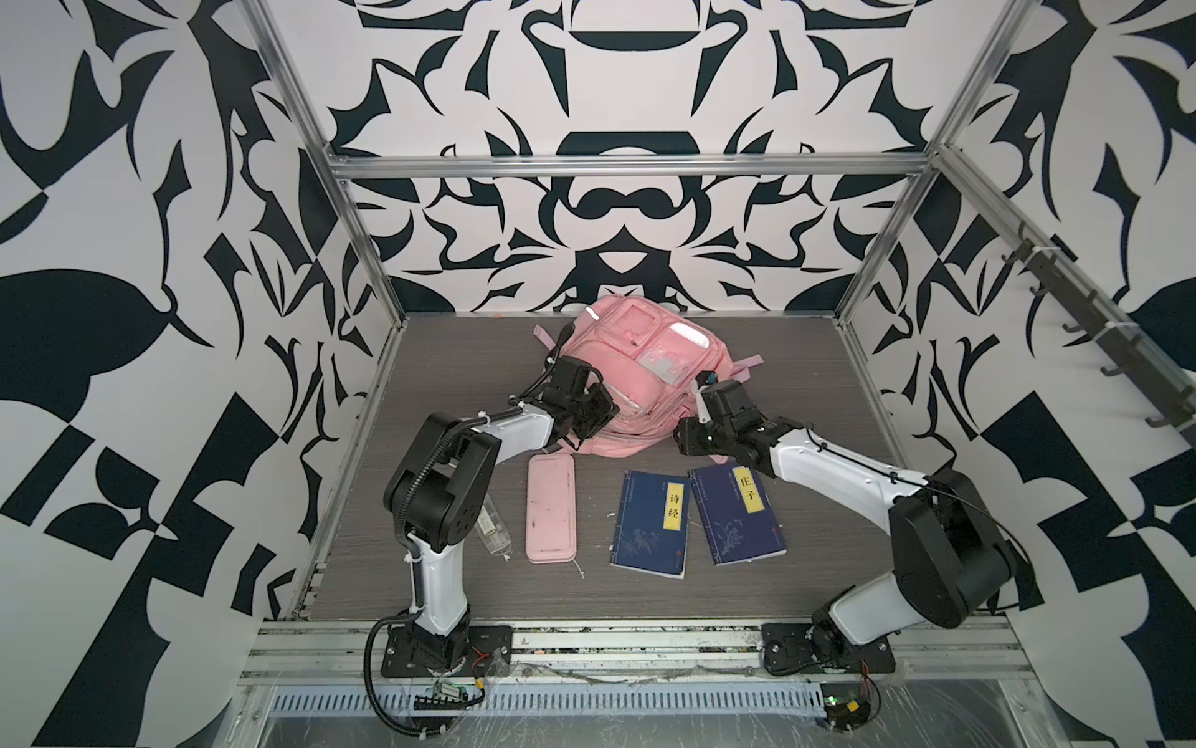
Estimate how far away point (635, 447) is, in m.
0.961
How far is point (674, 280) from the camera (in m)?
1.227
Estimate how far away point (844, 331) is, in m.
1.280
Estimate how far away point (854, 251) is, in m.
1.158
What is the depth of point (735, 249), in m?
1.148
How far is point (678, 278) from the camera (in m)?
1.213
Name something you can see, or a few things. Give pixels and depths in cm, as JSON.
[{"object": "white slotted cable duct", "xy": [348, 702], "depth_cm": 71.2}, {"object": "aluminium front rail", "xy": [279, 649], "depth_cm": 76.4}]
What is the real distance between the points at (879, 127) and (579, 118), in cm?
58.2
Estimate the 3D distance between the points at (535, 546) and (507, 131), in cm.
78.2
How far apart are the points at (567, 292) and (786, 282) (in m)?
0.568
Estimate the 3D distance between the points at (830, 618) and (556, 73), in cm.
97.7
